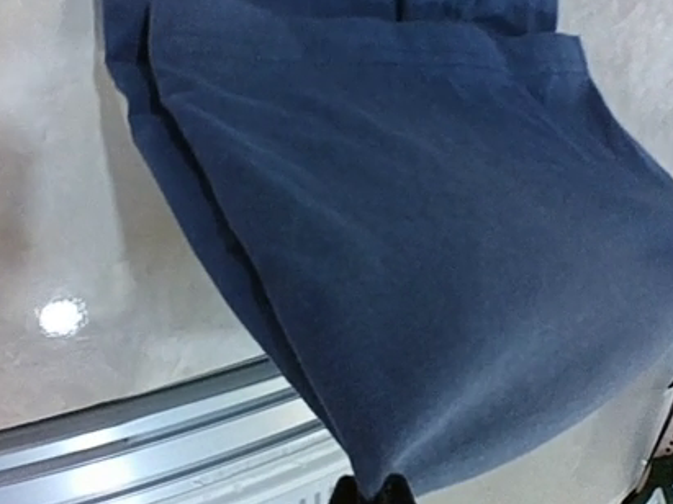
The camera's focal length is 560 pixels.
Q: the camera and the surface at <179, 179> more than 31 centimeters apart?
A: No.
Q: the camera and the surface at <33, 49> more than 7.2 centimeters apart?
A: Yes.
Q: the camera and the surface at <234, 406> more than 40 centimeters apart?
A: No.
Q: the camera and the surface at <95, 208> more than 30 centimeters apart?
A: No.
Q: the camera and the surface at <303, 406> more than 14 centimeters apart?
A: Yes.
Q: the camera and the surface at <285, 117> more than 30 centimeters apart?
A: No.
